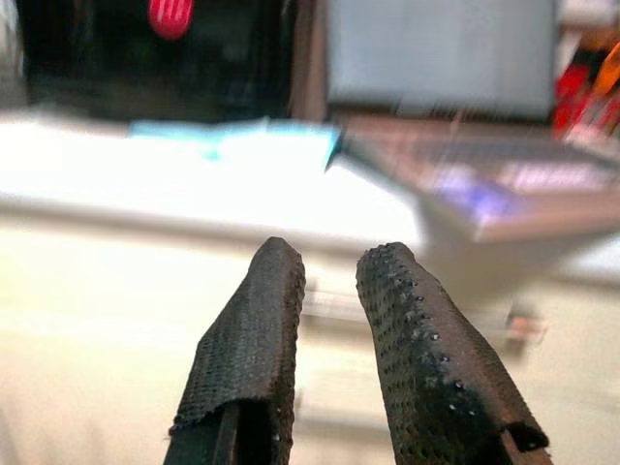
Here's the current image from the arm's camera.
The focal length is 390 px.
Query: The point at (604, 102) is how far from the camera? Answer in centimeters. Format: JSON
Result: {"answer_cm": 61.5}
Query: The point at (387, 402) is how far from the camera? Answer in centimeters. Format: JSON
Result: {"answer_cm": 7.8}
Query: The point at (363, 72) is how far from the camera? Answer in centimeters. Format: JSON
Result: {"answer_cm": 42.4}
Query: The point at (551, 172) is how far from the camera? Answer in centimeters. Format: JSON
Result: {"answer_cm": 33.2}
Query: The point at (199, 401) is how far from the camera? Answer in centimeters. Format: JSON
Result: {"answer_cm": 5.9}
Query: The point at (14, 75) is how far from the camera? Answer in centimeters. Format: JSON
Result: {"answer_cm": 42.6}
